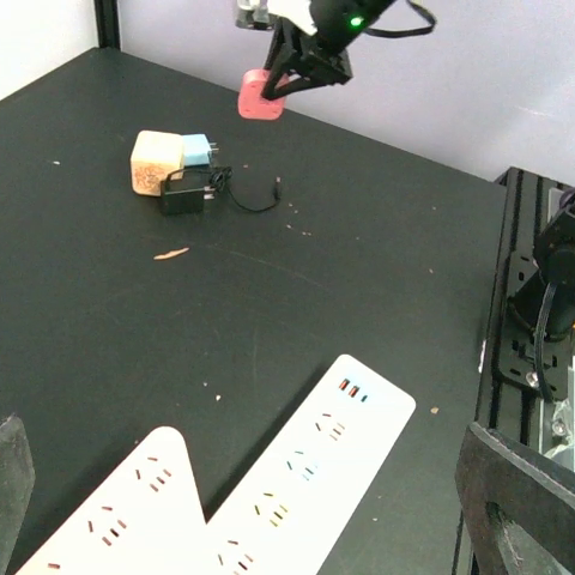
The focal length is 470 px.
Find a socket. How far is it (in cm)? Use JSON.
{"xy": [340, 436], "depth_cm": 38.2}
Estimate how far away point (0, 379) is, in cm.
41.1
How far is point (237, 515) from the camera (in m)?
0.336
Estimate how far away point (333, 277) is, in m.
0.534
